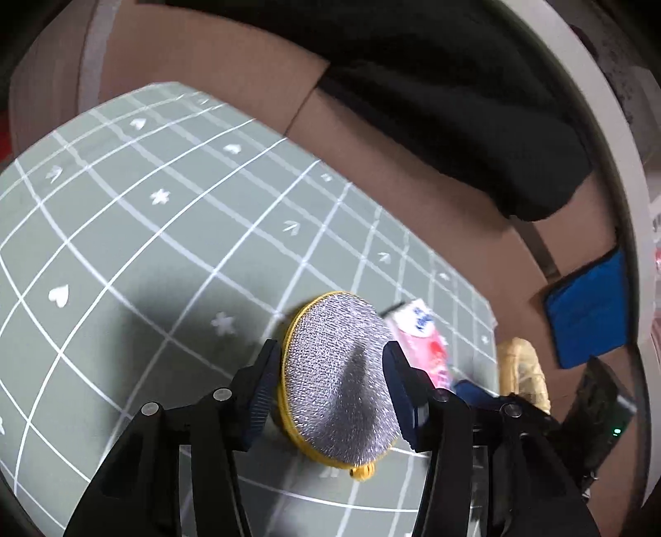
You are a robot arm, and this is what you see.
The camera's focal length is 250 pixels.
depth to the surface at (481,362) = 0.271 m
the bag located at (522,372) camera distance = 0.362 m
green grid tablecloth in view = Yes
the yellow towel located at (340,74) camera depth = Not in view
